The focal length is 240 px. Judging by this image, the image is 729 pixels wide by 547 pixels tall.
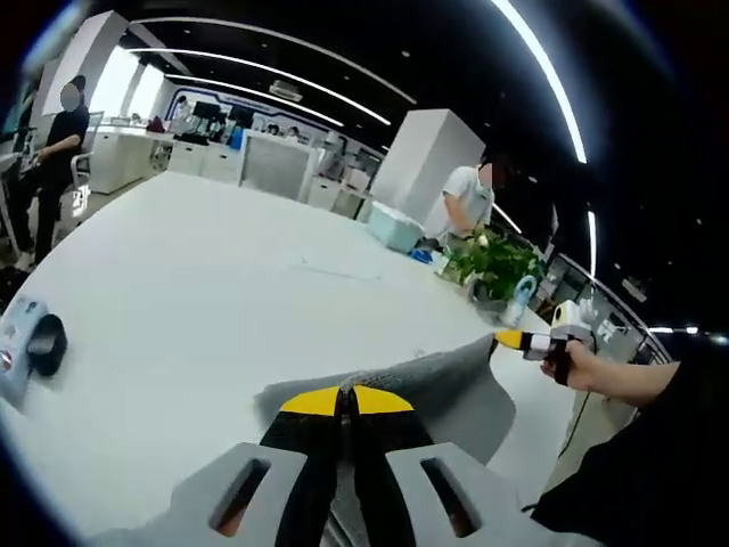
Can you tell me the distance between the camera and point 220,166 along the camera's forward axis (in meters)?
2.018

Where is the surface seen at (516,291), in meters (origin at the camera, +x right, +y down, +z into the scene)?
(0.588, 0.048, 0.736)

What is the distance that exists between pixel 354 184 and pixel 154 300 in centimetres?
343.7

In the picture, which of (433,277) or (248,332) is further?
(433,277)

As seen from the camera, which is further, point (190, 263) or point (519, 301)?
point (519, 301)

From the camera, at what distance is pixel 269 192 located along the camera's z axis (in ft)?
3.806

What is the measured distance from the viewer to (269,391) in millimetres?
205

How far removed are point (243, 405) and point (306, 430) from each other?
15.0 centimetres

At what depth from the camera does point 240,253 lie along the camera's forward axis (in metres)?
0.414

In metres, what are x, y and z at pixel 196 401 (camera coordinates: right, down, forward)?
(-0.136, 0.107, 0.155)

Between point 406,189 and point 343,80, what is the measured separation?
2.586 meters

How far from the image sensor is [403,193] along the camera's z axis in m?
3.320

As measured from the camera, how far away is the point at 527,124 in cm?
210.9

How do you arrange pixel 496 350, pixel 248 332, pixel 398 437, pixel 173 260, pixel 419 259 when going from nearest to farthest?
pixel 398 437 → pixel 248 332 → pixel 173 260 → pixel 496 350 → pixel 419 259

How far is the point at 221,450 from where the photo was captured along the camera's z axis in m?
0.131

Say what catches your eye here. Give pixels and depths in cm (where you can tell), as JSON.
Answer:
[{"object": "teal box", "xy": [394, 226], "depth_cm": 90.8}, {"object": "towel", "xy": [439, 382]}, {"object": "potted plant", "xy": [492, 264], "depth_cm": 77.7}]

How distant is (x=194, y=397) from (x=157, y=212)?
1.483 feet

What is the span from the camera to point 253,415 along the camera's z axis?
17.5 cm
